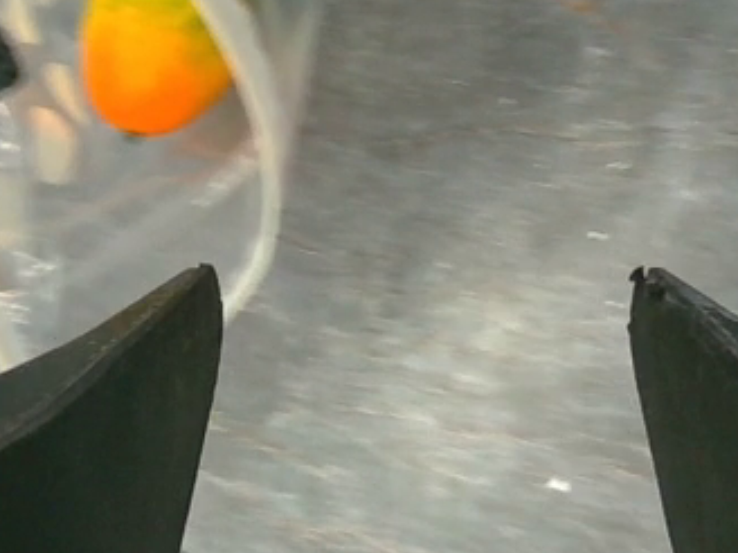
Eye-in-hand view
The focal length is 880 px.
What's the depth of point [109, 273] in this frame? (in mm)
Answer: The distance between the lens and point [109, 273] is 440 mm.
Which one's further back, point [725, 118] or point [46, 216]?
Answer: Seen from the camera, of point [725, 118] and point [46, 216] the further one is point [46, 216].
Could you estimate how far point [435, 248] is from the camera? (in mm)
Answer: Seen from the camera, point [435, 248] lies at a depth of 356 mm.
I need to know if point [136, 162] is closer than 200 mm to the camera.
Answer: No
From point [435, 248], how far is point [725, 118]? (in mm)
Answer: Going straight from point [435, 248] to point [725, 118] covers 123 mm.
